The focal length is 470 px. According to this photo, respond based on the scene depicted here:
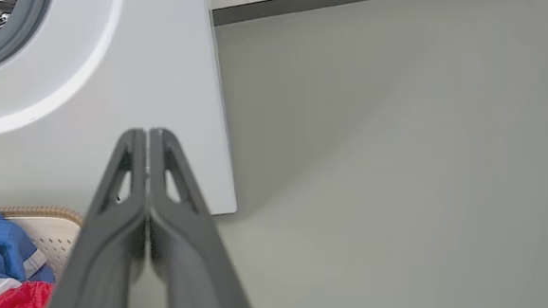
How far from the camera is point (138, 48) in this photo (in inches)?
18.60

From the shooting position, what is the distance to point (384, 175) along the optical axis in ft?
2.564

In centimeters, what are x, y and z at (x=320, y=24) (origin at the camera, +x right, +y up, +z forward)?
(10.1, 29.4, 110.0)

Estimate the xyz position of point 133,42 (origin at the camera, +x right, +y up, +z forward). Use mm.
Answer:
(-144, 117, 466)

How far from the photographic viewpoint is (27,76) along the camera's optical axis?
19.27 inches

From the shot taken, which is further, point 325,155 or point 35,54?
point 325,155

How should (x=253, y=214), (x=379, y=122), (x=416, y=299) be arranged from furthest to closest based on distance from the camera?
(x=379, y=122), (x=253, y=214), (x=416, y=299)

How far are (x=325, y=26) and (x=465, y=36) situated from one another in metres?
0.268

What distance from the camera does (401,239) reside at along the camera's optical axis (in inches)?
27.51

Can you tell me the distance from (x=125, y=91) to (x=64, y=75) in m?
0.074

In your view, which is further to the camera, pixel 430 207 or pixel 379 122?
pixel 379 122

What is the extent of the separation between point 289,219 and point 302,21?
0.565m

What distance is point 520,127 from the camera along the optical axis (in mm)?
843

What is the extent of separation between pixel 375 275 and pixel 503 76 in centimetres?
48.0

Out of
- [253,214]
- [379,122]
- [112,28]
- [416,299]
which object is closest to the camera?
[112,28]

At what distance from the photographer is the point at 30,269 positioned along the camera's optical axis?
0.554 metres

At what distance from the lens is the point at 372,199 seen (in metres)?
0.749

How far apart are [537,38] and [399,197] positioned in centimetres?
49.0

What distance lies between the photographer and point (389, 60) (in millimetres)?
987

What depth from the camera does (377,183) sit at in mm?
770

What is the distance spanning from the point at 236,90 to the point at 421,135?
32.8 centimetres

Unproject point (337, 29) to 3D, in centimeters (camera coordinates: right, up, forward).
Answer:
(13.3, 27.5, 108.4)

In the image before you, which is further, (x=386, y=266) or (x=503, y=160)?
(x=503, y=160)
